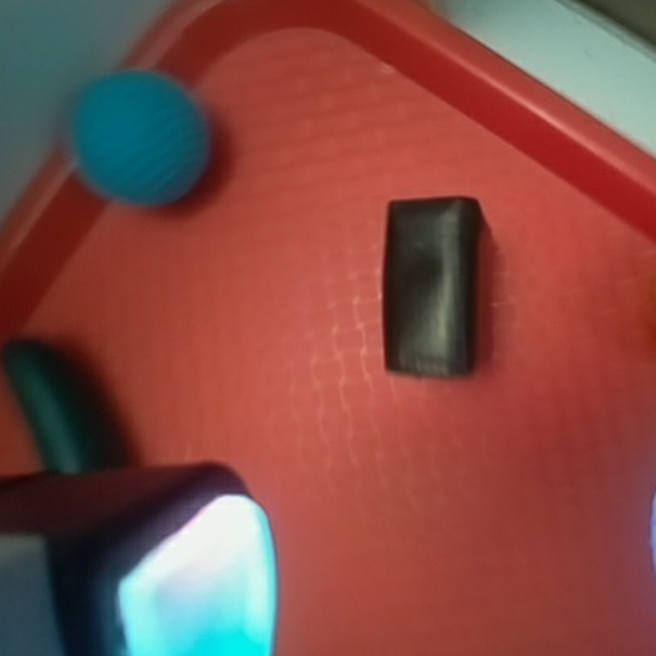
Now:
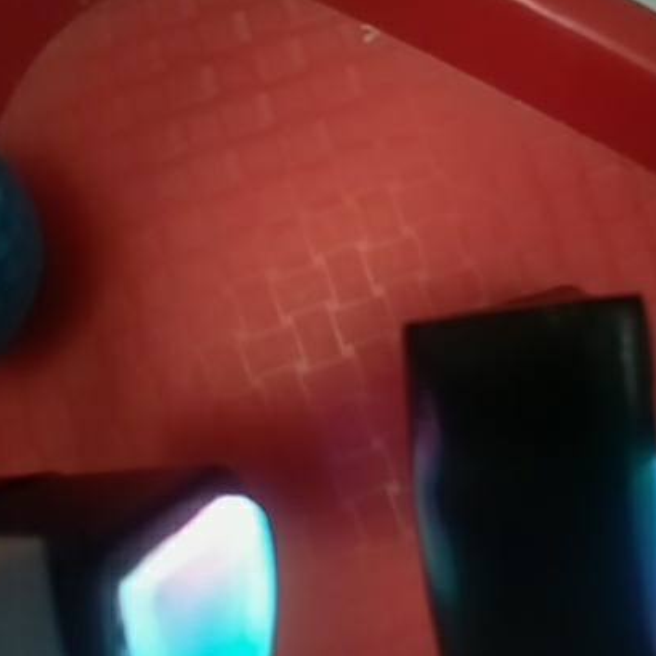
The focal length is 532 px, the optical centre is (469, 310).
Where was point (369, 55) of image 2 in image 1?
[388, 81]
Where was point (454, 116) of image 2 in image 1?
[426, 118]
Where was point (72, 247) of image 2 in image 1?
[222, 158]
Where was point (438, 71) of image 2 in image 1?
[422, 93]
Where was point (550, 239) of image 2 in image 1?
[466, 189]
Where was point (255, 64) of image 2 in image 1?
[329, 79]
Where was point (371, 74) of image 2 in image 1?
[387, 91]
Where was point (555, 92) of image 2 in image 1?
[478, 110]
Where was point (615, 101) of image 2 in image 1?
[505, 118]
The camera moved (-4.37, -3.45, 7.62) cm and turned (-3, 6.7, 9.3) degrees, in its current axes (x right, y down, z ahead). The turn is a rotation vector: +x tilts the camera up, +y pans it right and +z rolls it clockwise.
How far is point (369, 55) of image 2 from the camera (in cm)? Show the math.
In image 1: (388, 81)
Lens distortion: small
Without the rotation = (388, 81) rotated by (3, -6.7, -9.3) degrees = (280, 62)
Disparity in x = 280 − 369 = -89 px
Pixels from centre = 280 − 469 = -189 px
Depth = (focal length × move right − pixels from centre × move ahead) ÷ disparity = (532 × (-4.37) − (-189) × 7.62) ÷ (-89) = (-2324.84 − (-1440.18)) ÷ (-89) = -884.66 ÷ (-89) = 9.9 cm
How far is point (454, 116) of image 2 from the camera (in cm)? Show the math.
In image 1: (426, 118)
Lens distortion: small
Without the rotation = (426, 118) rotated by (3, -6.7, -9.3) degrees = (327, 97)
Disparity in x = 327 − 454 = -127 px
Pixels from centre = 327 − 469 = -142 px
Depth = (focal length × move right − pixels from centre × move ahead) ÷ disparity = (532 × (-4.37) − (-142) × 7.62) ÷ (-127) = (-2324.84 − (-1082.04)) ÷ (-127) = -1242.8 ÷ (-127) = 9.8 cm
